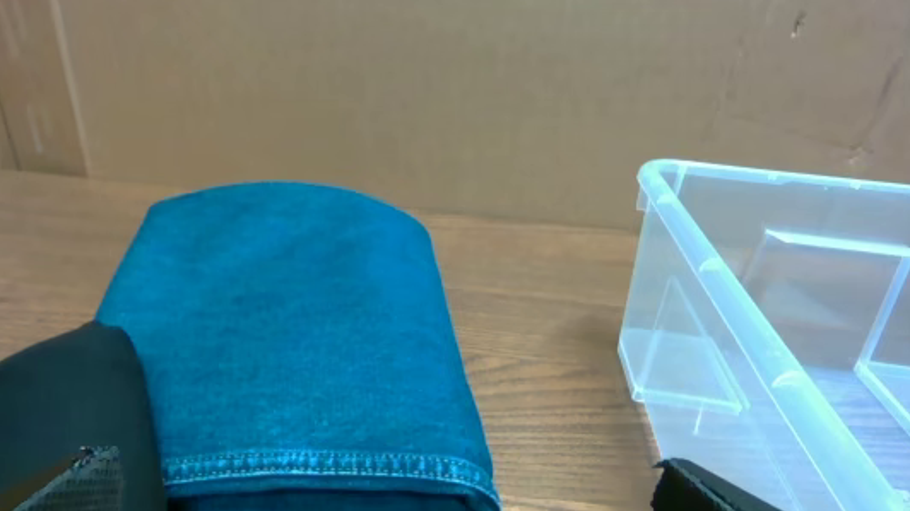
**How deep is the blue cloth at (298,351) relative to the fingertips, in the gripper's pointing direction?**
around 0.184 meters

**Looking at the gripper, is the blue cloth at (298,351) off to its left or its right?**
left

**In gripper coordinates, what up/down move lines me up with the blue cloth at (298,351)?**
down: 0.093 meters

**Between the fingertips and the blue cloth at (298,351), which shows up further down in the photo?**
the fingertips

